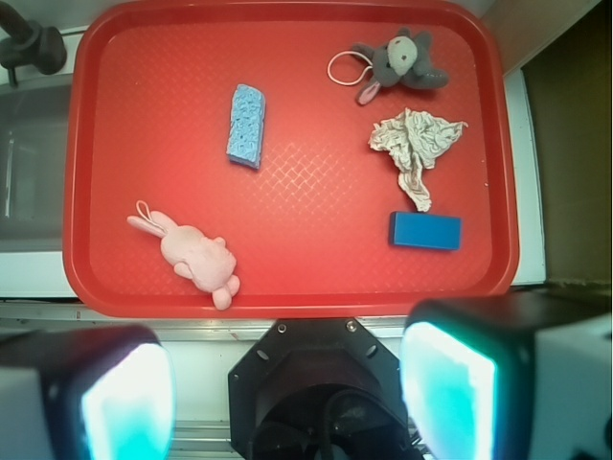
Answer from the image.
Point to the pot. No pot in this image
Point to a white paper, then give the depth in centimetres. (413, 145), 27.0 centimeters
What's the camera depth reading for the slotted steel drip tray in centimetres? Slotted steel drip tray not visible
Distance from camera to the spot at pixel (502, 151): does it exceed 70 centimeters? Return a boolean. False
